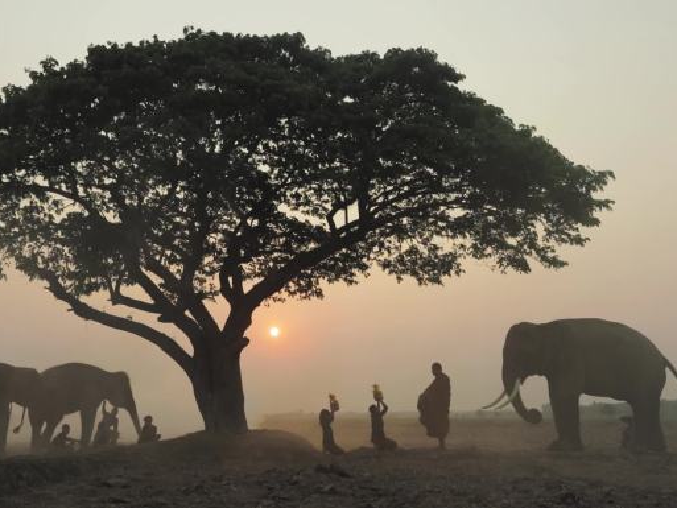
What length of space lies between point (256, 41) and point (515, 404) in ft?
40.8

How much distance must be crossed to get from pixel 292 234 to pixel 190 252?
117 inches

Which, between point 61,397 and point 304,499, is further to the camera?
point 61,397

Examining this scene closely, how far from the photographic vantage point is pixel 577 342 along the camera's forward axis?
20.4 metres

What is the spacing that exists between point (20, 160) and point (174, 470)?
891cm

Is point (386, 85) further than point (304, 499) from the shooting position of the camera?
Yes

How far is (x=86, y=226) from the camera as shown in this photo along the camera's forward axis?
1933cm

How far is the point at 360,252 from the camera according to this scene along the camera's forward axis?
23.6 metres

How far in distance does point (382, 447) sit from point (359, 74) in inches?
388

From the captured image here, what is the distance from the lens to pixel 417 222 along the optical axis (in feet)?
73.3

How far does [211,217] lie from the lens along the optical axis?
19.8 m

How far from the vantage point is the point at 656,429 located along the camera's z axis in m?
20.2

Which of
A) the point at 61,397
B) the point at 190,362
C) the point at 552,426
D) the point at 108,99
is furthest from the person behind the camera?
the point at 552,426

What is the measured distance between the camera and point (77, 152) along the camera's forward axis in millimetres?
18070

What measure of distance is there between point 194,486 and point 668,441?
1771 centimetres

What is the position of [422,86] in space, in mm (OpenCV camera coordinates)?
(2299, -4584, 19993)

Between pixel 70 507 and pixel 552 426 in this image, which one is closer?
pixel 70 507

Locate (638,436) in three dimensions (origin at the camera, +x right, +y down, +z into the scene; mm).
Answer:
(8151, 4965, 20284)

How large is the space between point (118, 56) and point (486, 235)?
11.8 m

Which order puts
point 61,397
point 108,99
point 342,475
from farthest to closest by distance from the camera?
point 61,397 > point 108,99 > point 342,475

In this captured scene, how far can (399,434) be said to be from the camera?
32.1 metres

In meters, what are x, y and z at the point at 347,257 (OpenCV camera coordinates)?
(0.29, 0.13, 23.65)

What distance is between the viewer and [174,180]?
1841cm
